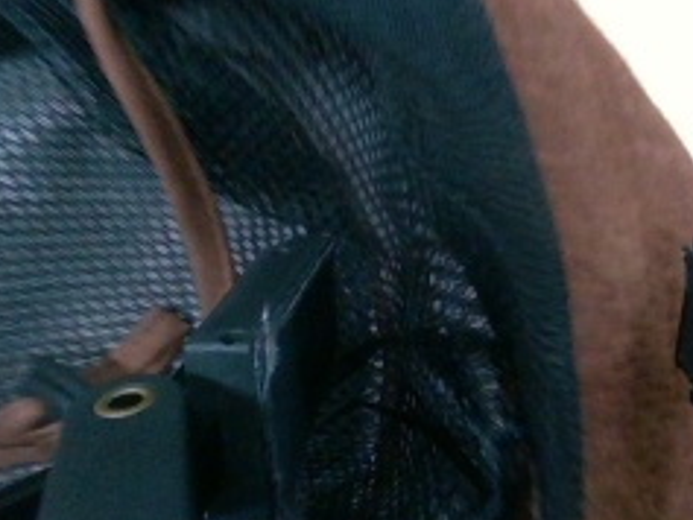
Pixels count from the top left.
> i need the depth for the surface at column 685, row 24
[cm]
Around 18 centimeters.
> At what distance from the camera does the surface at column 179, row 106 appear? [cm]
Around 14 centimeters.
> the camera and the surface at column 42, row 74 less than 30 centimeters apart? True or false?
True.
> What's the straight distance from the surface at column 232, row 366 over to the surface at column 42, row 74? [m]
Around 0.12 meters.
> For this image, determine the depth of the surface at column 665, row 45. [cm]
Around 18 centimeters.
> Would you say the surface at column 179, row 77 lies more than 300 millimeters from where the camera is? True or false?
False.
